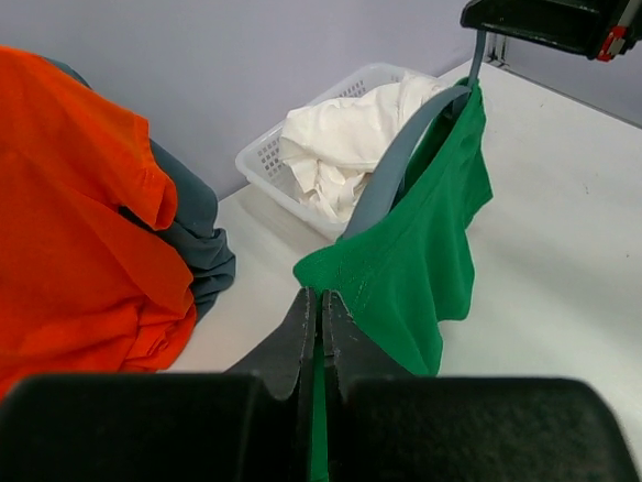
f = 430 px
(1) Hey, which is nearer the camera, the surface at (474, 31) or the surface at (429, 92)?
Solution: surface at (429, 92)
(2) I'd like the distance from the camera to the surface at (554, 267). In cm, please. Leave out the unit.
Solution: 56.5
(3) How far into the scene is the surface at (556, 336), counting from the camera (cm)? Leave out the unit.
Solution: 50.7
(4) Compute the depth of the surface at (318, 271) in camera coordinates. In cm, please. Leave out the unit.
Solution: 15.0
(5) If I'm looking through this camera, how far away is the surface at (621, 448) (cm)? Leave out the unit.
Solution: 3.0
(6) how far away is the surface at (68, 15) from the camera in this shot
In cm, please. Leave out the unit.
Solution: 51.8
